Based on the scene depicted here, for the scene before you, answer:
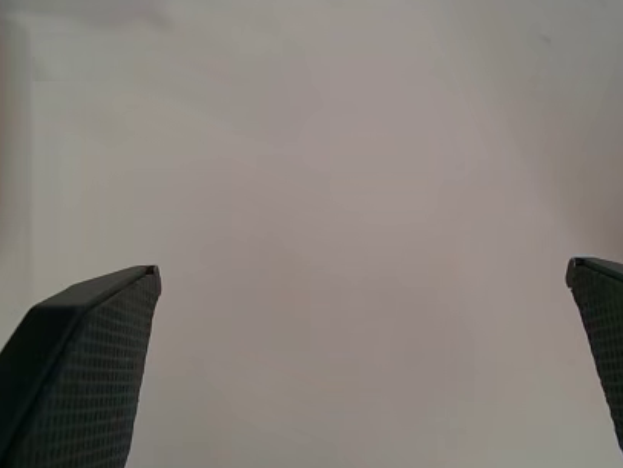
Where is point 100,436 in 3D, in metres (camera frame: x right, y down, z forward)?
(-0.026, 0.025, 0.076)

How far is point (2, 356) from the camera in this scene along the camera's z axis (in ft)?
0.223

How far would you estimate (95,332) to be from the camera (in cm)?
7.6

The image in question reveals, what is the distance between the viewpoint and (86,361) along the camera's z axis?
0.073m

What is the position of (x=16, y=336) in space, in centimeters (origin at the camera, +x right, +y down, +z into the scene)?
(-3.5, 1.2, 7.1)

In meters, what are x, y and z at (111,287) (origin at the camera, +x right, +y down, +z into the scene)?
(-0.028, 0.008, 0.085)

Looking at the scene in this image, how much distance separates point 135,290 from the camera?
92 millimetres

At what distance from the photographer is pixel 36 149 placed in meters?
0.224

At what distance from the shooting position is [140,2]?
309mm

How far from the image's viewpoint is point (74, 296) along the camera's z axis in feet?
0.264

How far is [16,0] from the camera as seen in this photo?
0.285 metres

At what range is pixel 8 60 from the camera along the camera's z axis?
25.4cm
